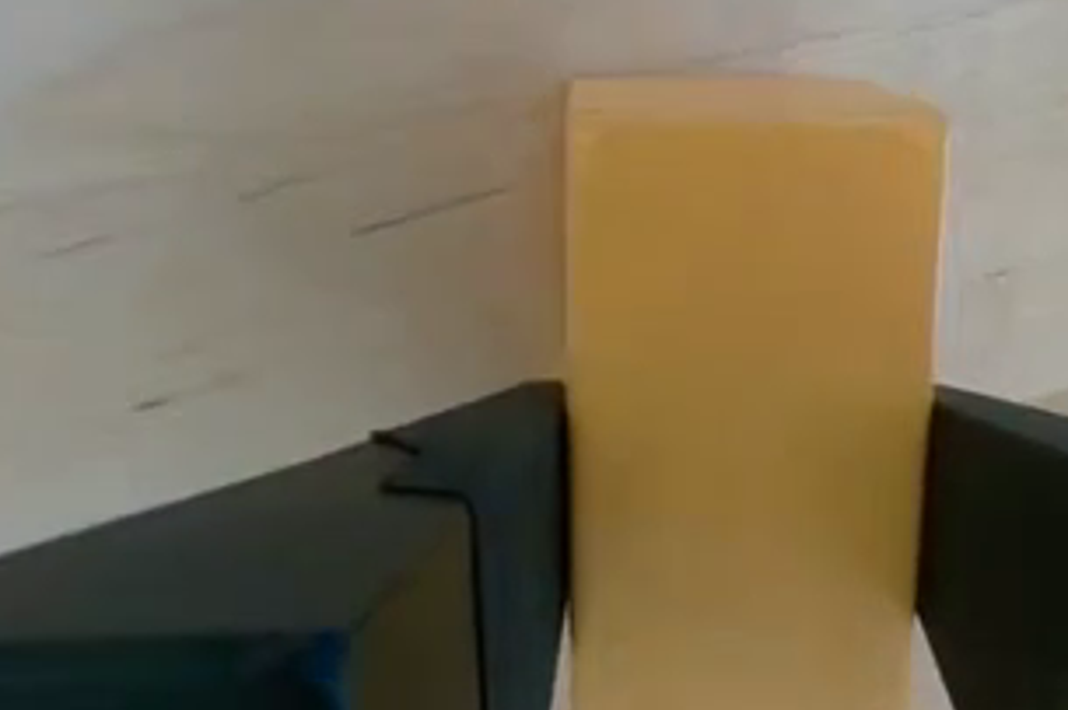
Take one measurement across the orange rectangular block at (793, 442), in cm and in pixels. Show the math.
Real size ≈ 2.8 cm
Edge pixels: (572, 442), (926, 442)
Size in the image = 926 - 572 = 354 px
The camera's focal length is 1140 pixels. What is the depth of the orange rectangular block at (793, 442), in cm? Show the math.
Depth = focal length × real size / size in the image = 1140 × 2.8 / 354 = 9.0 cm
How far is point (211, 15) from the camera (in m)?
0.094
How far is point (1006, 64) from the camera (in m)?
0.111
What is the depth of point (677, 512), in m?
0.091
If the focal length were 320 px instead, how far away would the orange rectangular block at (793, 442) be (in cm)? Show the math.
Depth = focal length × real size / size in the image = 320 × 2.8 / 354 = 2.5 cm
